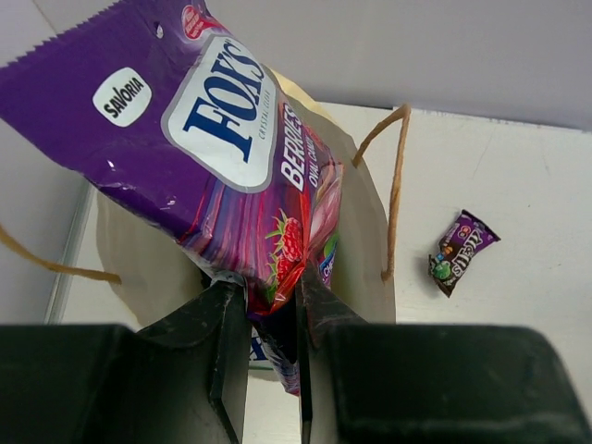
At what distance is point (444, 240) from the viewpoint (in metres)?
0.489

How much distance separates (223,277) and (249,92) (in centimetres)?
6.8

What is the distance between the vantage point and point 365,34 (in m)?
0.436

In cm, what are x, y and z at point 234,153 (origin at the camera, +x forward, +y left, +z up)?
(11.2, 1.7, 2.2)

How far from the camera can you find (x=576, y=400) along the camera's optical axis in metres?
0.030

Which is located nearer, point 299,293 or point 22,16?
point 299,293

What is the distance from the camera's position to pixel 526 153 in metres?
0.545

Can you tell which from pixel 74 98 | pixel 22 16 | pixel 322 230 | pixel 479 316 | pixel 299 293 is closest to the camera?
pixel 74 98

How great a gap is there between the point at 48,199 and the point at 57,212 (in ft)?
0.088

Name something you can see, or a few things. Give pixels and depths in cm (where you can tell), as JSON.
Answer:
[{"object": "purple-pink packet", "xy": [231, 176], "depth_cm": 10.7}, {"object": "bag", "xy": [365, 250]}]

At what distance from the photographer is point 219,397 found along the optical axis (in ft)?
0.256

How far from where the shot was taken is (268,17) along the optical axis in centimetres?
42.1

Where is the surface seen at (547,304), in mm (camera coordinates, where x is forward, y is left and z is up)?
(483, -347, -107)

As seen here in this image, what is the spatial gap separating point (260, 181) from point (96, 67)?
5.3 centimetres

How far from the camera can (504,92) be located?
0.510 meters

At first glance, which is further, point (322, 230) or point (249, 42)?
point (249, 42)

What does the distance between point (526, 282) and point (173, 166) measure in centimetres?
54.0

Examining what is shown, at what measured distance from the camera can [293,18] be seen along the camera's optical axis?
0.422 meters
